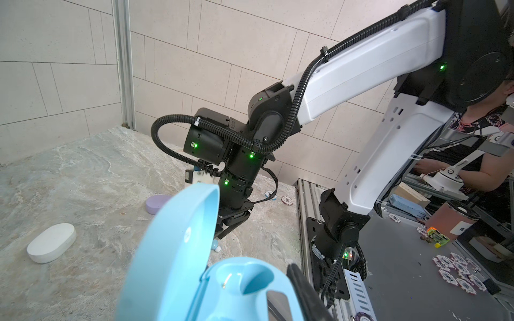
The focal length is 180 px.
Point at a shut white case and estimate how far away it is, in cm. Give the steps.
Location: (51, 243)
Edges: (43, 231), (61, 254)
Apparent size = √((61 - 43)² + (254 - 231)²) = 29 px
True size ≈ 4.9 cm
Distance from the camera = focal length × true size / apparent size = 180 × 4.9 / 29 = 30.4 cm
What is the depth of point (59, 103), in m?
0.501
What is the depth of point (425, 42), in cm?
20.9
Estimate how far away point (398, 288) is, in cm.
41.5
